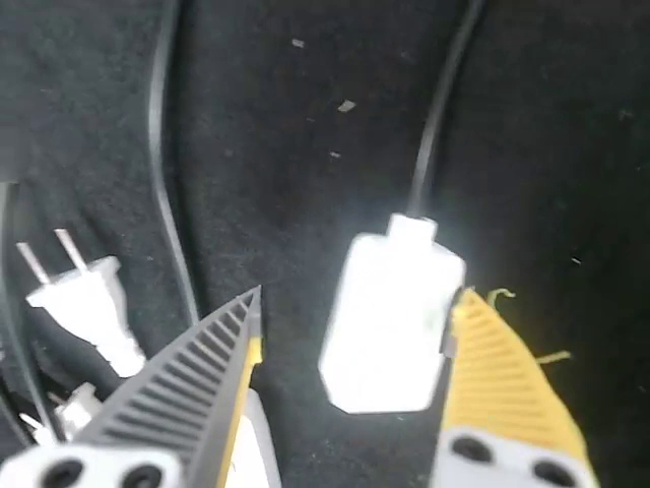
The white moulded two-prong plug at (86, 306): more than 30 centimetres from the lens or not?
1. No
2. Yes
1.
